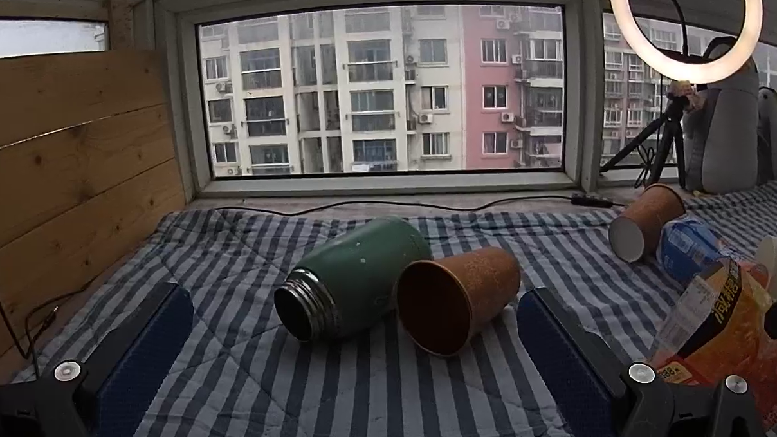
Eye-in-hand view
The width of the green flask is 7.0 cm.
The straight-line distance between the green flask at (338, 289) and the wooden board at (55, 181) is 33.7 cm.
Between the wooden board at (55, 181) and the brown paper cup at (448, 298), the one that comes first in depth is the brown paper cup.
